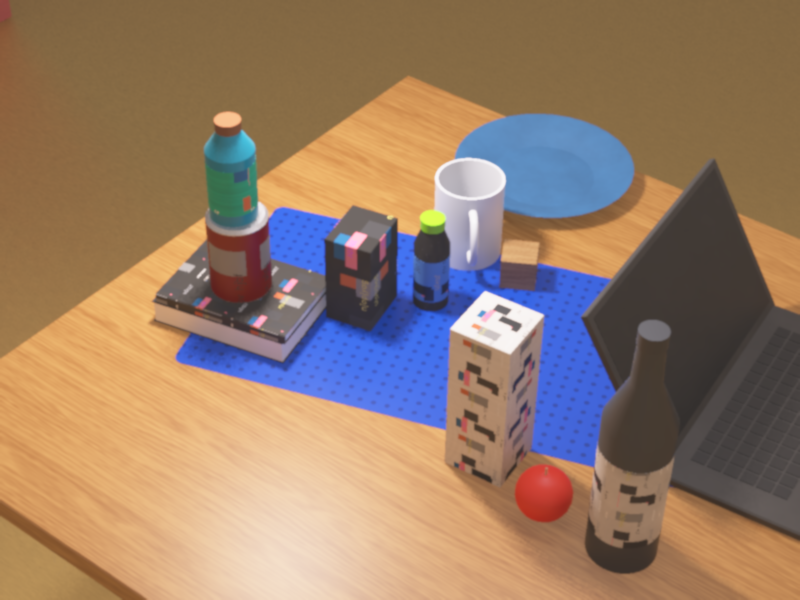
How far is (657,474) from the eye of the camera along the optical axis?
1.505 m

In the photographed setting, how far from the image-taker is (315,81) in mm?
3588

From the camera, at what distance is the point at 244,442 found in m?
1.733

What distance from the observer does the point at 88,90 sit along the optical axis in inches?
139.70

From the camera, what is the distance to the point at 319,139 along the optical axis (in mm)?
2192

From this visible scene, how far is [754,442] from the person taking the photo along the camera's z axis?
1723 mm

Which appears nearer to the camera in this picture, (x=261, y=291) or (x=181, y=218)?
(x=261, y=291)

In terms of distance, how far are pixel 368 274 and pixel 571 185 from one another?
41.4cm

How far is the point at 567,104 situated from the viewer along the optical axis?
3.526m

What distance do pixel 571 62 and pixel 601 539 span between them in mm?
2247

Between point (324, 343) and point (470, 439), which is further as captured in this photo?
point (324, 343)

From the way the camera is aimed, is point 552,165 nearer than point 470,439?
No

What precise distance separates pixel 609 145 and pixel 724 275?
0.389m

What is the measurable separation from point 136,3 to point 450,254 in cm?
213.7

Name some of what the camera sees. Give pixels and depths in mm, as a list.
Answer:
- bottle (431, 263): 1858 mm

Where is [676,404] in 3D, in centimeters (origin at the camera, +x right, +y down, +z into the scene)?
(30.8, 11.6, 172.2)

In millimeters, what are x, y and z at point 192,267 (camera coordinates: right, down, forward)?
(-255, -40, 1899)

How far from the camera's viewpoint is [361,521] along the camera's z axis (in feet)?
5.399
